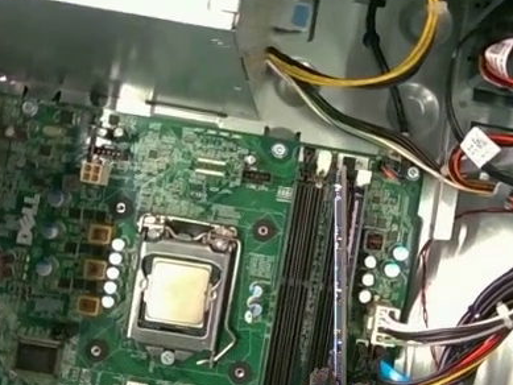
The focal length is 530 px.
[request] The silver square processor at [178, 282] width? A rough figure will do.
[reply] 3 cm
